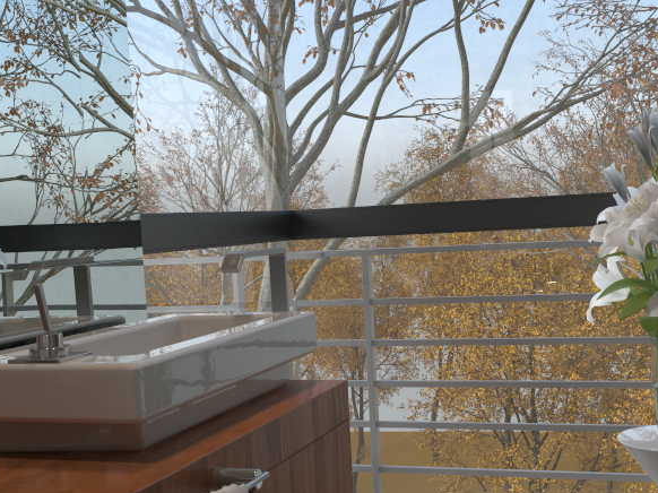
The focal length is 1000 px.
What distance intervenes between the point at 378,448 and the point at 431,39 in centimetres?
339

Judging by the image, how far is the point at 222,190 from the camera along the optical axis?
39.1m

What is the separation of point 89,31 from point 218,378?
84 centimetres

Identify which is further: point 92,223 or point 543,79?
point 543,79

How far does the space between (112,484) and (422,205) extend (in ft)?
6.10

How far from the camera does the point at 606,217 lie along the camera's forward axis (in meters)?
2.40

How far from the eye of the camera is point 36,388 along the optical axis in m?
1.47

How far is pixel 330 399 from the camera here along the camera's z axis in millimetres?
1997

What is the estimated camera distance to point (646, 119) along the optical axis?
7.76ft

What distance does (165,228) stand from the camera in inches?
94.3

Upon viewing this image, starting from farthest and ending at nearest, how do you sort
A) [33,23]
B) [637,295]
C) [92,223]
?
[637,295] → [92,223] → [33,23]

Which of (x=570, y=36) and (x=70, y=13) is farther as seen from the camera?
(x=570, y=36)

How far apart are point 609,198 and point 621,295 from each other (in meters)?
0.51

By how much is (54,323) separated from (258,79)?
12123 millimetres

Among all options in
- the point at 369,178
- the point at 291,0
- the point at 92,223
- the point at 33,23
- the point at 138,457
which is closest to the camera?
the point at 138,457

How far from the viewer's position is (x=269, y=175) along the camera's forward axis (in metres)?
15.0

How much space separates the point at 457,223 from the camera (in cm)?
300

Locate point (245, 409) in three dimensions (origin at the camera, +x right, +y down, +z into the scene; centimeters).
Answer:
(-15, 30, 182)

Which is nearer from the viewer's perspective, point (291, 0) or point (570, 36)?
point (570, 36)

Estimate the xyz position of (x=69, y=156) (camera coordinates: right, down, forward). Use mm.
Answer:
(-504, -173, 1964)

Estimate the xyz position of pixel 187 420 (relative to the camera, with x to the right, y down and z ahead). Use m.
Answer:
(-0.24, 0.29, 1.65)

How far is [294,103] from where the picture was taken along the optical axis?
18.7ft

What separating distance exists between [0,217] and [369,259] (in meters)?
6.03
